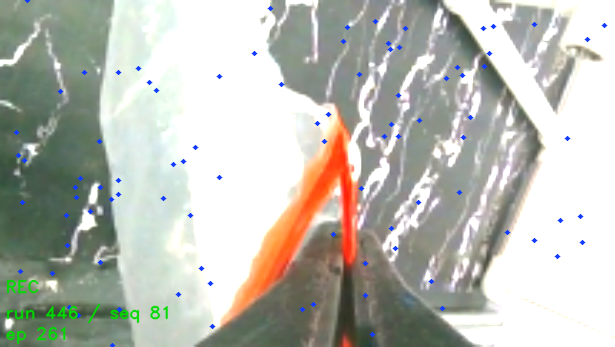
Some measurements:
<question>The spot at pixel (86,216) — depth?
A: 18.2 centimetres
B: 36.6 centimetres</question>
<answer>B</answer>
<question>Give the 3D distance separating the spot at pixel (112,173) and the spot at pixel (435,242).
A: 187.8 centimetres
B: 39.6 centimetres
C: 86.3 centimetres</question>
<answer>B</answer>
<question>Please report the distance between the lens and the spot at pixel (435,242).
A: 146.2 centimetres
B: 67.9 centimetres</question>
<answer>B</answer>
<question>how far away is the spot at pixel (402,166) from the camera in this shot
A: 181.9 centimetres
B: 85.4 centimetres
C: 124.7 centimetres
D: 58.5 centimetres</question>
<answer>D</answer>
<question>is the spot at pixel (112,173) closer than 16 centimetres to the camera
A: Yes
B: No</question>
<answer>B</answer>
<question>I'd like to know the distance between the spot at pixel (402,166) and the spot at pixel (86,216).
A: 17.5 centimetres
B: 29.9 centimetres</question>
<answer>B</answer>
